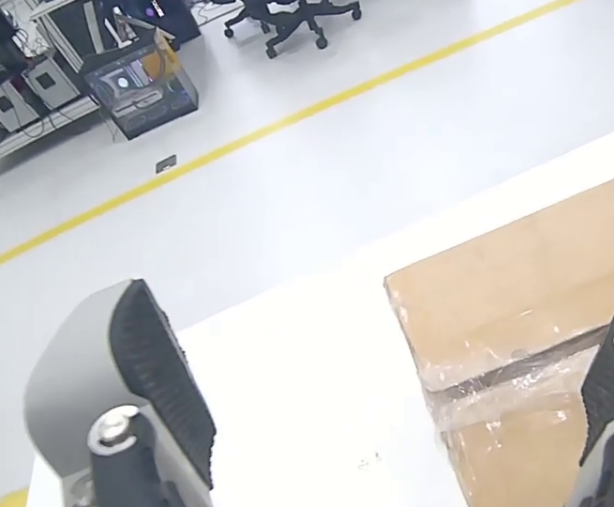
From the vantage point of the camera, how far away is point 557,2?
2.131 meters

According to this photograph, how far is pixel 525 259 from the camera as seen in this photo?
298 millimetres

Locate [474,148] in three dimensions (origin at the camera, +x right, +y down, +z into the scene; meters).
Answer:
(0.620, -0.393, 1.618)

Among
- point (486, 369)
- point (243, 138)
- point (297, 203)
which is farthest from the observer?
point (243, 138)

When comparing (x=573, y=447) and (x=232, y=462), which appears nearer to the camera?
(x=573, y=447)

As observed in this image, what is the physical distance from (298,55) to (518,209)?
251.8 centimetres

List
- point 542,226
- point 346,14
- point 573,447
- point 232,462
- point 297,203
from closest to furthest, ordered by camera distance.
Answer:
point 573,447, point 542,226, point 232,462, point 297,203, point 346,14

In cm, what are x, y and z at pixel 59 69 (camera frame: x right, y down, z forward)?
(-145.1, -107.6, 293.7)

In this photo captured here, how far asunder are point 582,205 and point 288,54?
2.787m

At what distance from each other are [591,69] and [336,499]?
196.5 cm

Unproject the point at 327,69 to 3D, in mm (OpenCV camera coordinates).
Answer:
(115, -994, 2506)

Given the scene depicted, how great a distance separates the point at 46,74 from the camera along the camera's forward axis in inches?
115.73

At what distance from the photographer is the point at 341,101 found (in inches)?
87.36

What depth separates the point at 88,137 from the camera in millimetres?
3072

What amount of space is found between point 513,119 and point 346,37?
142.4 cm

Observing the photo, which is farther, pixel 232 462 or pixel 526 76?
pixel 526 76

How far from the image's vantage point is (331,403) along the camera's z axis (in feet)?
1.537

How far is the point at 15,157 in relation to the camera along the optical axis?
3.321 meters

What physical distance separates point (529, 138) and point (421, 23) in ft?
4.288

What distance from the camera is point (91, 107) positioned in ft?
9.858

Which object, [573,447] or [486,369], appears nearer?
[573,447]

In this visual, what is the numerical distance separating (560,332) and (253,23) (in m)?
3.679

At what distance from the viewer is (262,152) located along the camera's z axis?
216.0 cm
